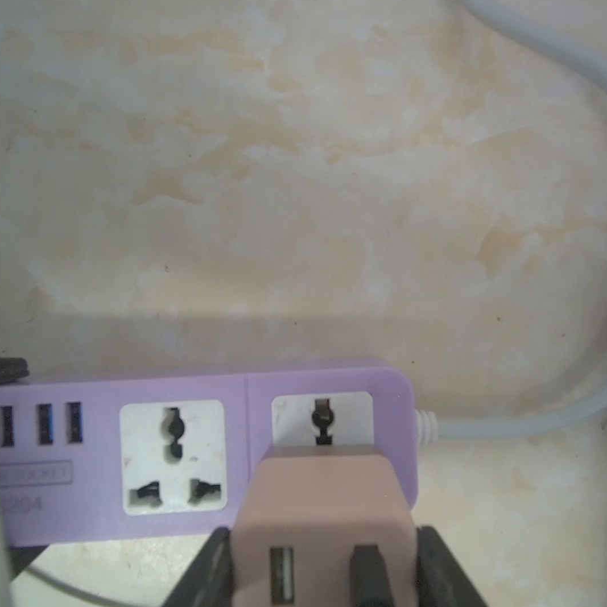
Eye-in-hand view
- Need the left-right offset of the plug near x=321, y=500 wrt the fingertips. Report lengths in m.
- left by 0.001 metres
- Give the distance from the end effector fingertips to the end socket near x=322, y=418. Report lengths in m.
- about 0.030 metres
